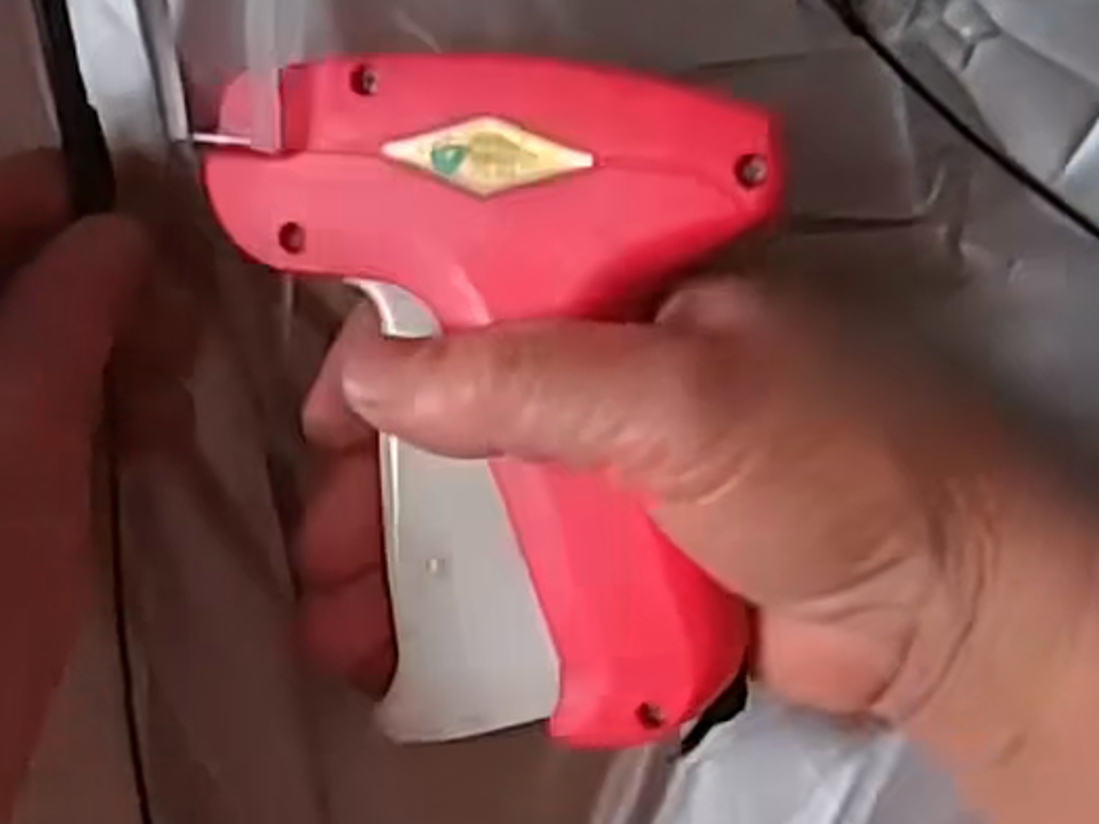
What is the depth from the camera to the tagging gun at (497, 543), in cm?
25.1
